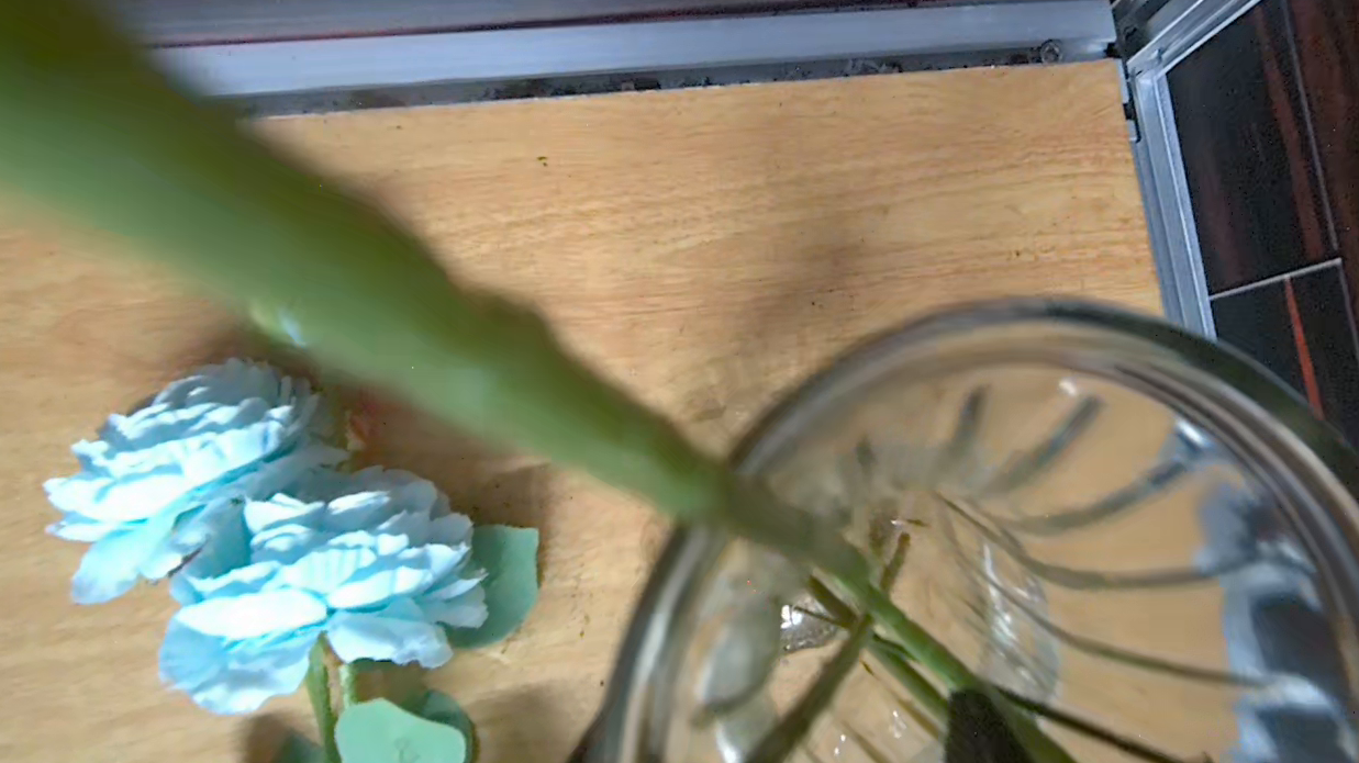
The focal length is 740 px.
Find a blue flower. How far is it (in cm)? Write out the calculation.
Pixel: (216, 445)
Endpoints: (138, 410), (220, 534)
Size in pixels = sqrt((220 - 138)^2 + (534 - 410)^2) = 149 px
Real size ≈ 4.0 cm
Depth = focal length * real size / size in pixels = 740 * 4.0 / 149 = 19.9 cm
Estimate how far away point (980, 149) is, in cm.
31.8
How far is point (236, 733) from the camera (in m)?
0.25
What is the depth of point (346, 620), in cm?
19.5
